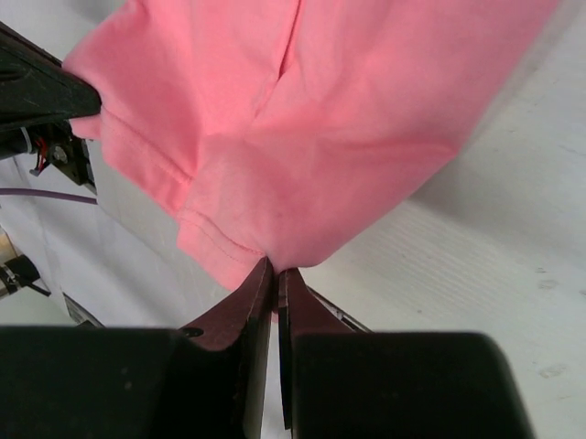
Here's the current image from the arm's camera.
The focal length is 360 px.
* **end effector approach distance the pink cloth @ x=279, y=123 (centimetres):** 7
